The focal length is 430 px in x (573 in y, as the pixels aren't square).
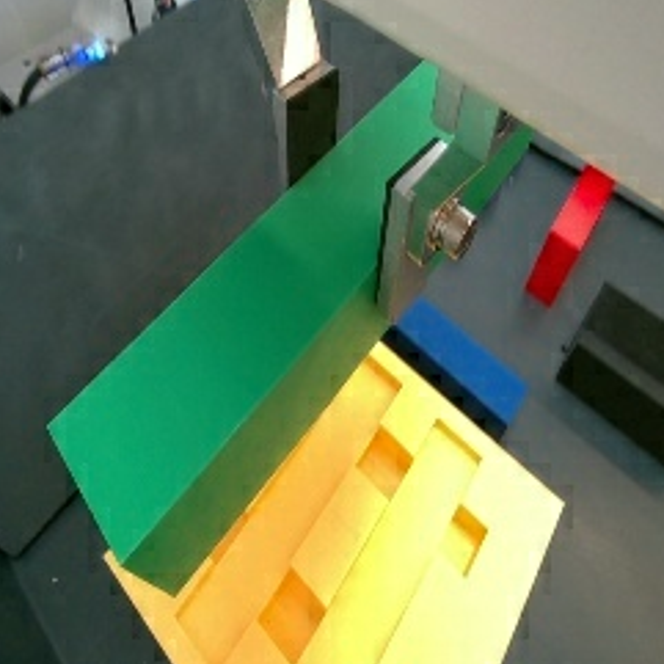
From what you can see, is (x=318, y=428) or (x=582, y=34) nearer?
(x=582, y=34)

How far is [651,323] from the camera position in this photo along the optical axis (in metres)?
0.410

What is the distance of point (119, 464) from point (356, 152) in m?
0.101

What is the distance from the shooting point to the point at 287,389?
11.7 cm

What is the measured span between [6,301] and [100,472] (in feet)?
0.970

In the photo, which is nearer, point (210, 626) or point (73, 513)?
point (210, 626)

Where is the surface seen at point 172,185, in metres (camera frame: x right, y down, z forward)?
(-0.147, -0.101, 0.393)

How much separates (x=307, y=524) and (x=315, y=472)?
1.18 inches

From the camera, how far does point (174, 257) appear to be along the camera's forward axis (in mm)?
397

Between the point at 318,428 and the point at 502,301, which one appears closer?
the point at 318,428

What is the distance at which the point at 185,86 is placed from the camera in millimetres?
397

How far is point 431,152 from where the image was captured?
0.112 meters

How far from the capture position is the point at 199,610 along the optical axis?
11.13 inches

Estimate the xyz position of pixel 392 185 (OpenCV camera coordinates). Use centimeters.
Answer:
(1.5, -2.7, 10.8)

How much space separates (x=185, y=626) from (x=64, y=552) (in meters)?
0.134

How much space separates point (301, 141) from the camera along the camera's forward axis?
0.138 meters

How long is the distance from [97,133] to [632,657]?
1.689 feet

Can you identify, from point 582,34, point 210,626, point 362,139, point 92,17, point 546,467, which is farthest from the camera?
point 92,17

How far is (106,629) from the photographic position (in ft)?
1.033

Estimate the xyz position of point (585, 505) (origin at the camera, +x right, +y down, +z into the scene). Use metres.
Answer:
(0.214, 0.110, 0.365)

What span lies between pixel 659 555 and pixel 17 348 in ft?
1.709

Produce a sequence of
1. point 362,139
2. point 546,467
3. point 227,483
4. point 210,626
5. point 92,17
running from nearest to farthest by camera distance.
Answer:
1. point 227,483
2. point 362,139
3. point 210,626
4. point 546,467
5. point 92,17

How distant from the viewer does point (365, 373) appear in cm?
36.3
